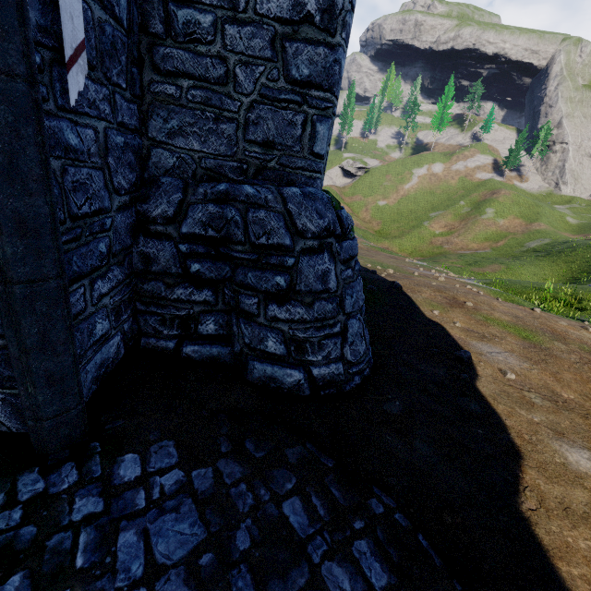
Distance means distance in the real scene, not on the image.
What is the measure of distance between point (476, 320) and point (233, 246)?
722 cm

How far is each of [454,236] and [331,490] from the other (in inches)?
2283

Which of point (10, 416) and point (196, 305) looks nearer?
point (10, 416)

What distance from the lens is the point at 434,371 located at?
211 inches

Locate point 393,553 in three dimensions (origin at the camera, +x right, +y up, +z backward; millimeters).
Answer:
(878, -2303, -2637)

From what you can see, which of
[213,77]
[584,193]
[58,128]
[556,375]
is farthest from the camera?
[584,193]

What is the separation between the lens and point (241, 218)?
407cm

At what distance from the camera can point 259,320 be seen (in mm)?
4172

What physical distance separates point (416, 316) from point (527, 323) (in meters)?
3.68

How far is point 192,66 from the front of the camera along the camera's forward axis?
12.8 ft

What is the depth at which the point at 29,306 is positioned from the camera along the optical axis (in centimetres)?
230

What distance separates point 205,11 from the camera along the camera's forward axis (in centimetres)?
368

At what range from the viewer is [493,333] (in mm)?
7512

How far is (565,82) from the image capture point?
6781 cm

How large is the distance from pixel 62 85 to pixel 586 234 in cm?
6630

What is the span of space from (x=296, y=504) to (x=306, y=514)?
0.40ft

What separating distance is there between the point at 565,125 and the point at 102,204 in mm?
93538

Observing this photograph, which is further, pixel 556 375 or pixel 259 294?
pixel 556 375

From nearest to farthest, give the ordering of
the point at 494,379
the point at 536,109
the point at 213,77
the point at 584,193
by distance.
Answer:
the point at 213,77, the point at 494,379, the point at 584,193, the point at 536,109

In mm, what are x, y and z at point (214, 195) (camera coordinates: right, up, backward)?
(-1159, 1437, -4238)

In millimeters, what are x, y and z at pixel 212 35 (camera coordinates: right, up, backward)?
(-1056, 3323, -3777)

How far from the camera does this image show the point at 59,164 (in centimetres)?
260

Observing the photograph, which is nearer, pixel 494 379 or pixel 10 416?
pixel 10 416
